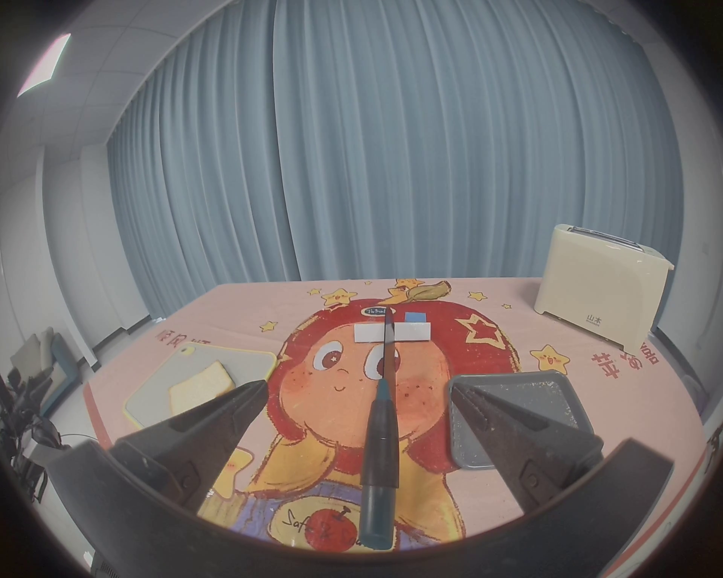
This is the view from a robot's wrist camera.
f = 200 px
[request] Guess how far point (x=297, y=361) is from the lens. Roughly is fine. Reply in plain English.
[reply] The depth is 27 cm.
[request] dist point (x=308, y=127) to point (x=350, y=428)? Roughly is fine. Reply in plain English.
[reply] Roughly 113 cm in a straight line.
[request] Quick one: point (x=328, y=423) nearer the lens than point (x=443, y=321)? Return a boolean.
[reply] True
